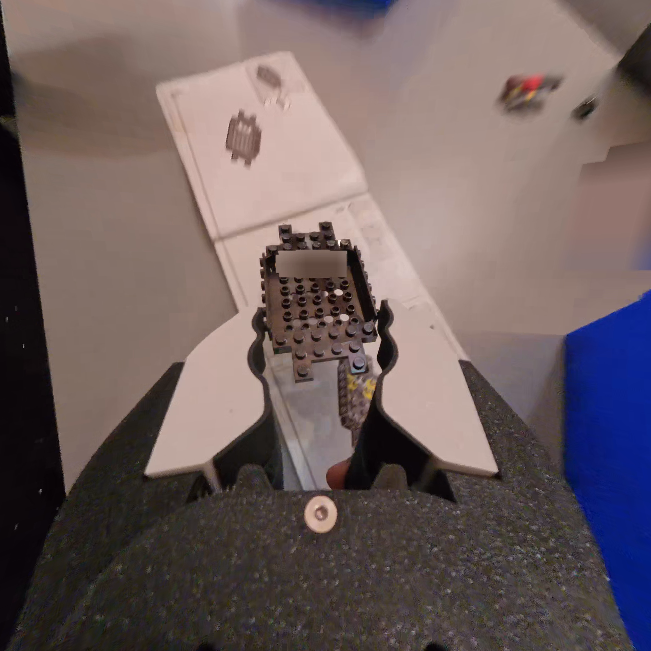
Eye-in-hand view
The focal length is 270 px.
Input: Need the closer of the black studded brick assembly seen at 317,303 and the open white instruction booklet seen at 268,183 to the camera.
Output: The black studded brick assembly sits closer.
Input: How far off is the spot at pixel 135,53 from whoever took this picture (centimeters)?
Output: Depth: 26.6 cm.
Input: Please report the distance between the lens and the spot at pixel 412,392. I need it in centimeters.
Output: Around 7.9 cm.
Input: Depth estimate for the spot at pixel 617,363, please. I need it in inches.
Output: Approximately 5.7 in.
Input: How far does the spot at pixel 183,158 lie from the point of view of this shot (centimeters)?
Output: Roughly 22.8 cm.
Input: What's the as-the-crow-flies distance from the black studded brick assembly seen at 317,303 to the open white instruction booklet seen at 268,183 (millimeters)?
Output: roughly 138 mm
